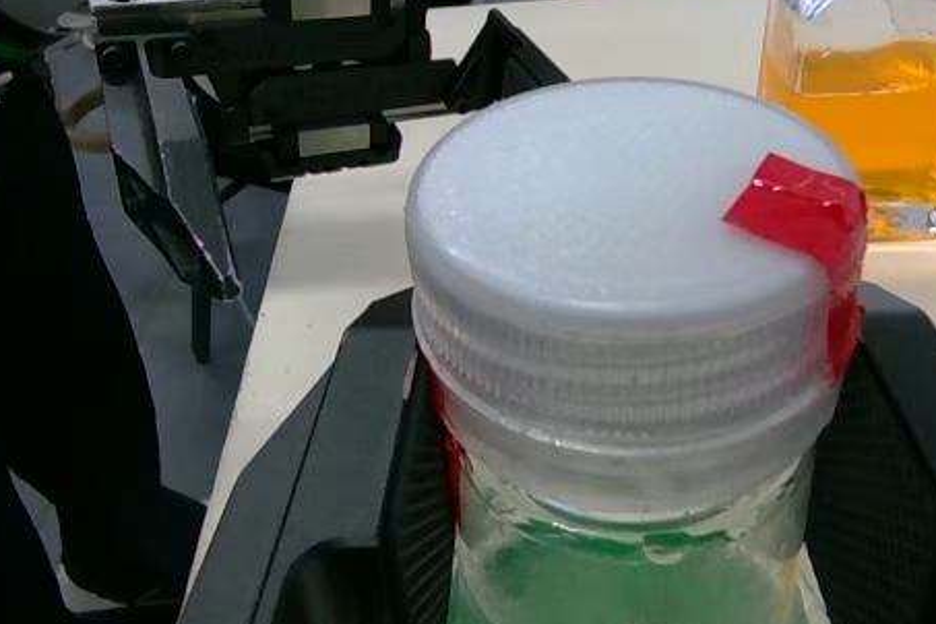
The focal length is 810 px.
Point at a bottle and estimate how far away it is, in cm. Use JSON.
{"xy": [625, 350], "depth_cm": 5.6}
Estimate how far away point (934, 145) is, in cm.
35.4
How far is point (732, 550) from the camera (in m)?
0.072
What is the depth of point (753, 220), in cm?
6.2
